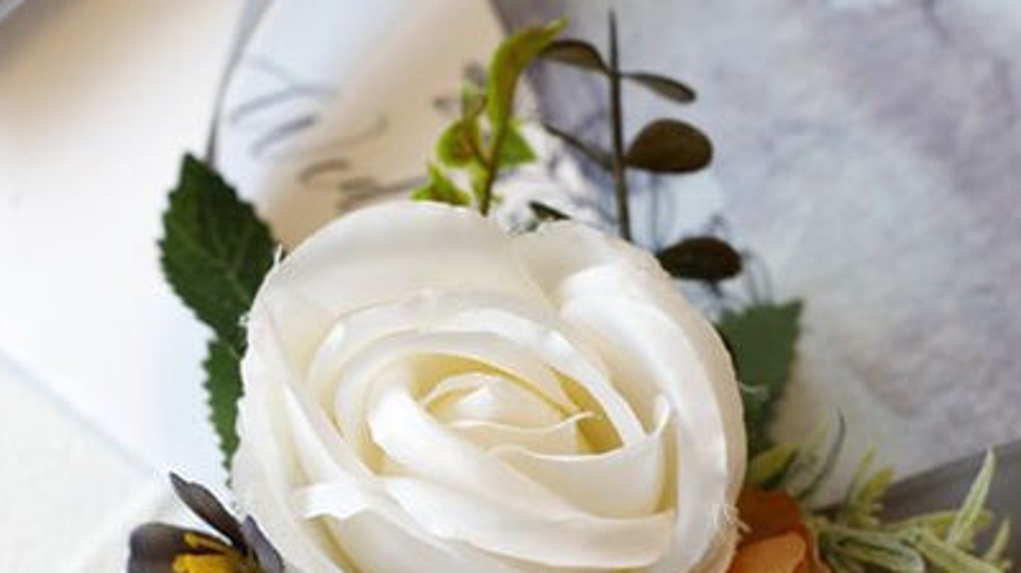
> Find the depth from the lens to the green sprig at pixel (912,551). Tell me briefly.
Close to 44.2 centimeters.
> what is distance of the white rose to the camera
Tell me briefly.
Depth: 40.6 centimeters.
